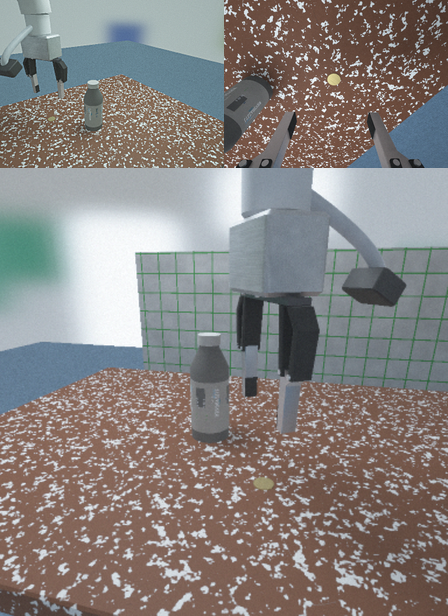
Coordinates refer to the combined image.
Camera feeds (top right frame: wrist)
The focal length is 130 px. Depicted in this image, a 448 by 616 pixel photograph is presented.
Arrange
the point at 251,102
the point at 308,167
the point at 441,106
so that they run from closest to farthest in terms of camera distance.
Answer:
the point at 251,102 < the point at 308,167 < the point at 441,106

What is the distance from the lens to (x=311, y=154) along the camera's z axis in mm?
320

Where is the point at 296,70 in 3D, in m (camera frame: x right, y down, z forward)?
(-0.065, -0.023, 0.211)

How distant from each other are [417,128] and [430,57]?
163.5 cm

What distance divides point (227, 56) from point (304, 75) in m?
0.120

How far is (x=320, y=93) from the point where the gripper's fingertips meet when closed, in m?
0.096

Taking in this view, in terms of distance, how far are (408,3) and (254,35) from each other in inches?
8.43

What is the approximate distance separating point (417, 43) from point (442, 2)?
53 mm

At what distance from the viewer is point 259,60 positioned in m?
0.203

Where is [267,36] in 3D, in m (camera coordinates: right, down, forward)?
(-0.099, -0.069, 0.186)

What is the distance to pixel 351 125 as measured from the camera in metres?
0.271

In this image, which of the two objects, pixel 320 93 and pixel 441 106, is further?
pixel 441 106

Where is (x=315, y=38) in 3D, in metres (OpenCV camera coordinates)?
(-0.030, -0.066, 0.187)

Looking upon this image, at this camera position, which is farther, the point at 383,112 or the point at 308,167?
the point at 308,167

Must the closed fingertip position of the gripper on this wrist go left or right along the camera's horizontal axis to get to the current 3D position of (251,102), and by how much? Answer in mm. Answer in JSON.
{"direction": "left", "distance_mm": 112}

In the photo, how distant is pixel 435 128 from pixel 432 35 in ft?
5.788

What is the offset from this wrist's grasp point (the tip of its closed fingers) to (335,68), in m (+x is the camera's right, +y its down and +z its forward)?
(0.003, -0.062, 0.067)

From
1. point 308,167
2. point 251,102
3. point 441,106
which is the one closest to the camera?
point 251,102

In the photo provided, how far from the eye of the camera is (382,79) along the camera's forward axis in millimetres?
218

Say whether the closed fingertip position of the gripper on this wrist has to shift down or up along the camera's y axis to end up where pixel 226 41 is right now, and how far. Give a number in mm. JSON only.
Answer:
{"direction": "up", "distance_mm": 100}

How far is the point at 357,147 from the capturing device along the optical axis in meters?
0.306

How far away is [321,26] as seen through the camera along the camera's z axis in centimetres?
17.9

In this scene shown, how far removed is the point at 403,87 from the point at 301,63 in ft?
0.589

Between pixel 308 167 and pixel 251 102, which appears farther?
pixel 308 167

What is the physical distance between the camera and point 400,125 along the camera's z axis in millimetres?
1480

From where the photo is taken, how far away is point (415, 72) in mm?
212

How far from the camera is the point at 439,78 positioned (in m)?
0.217
